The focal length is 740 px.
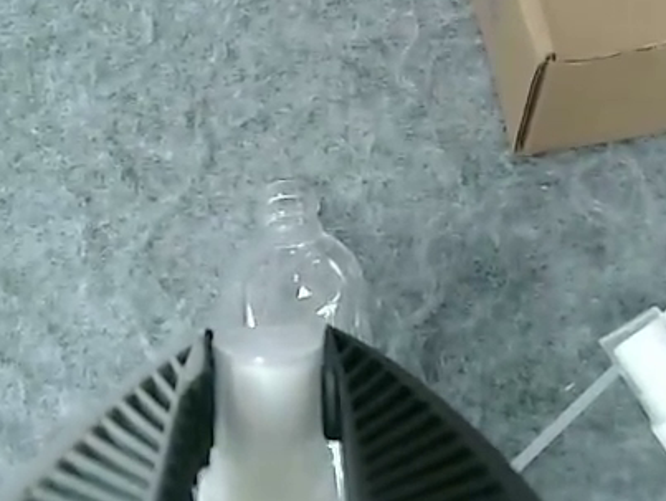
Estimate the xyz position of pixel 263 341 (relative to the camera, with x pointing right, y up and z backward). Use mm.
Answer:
(-12, -16, -131)

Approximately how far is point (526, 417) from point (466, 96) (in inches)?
4.06

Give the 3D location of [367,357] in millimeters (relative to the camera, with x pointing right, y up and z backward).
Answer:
(6, -18, -127)

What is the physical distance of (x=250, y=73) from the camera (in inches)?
10.00

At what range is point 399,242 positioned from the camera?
8.72 inches

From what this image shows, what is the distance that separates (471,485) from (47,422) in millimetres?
157

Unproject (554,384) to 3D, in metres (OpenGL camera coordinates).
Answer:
(0.059, -0.036, -0.203)

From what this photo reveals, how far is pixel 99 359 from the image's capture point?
217 millimetres

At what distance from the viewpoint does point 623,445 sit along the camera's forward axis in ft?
0.632

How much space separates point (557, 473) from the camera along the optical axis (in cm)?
19.2

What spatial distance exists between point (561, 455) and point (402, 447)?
0.347 ft

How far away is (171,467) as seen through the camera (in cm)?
9.7

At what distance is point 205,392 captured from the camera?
124 mm

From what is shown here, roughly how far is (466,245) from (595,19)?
0.097m

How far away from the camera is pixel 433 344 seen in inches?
8.25

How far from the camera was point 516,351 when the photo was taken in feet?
0.682

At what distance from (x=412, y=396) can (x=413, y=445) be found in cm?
1.3
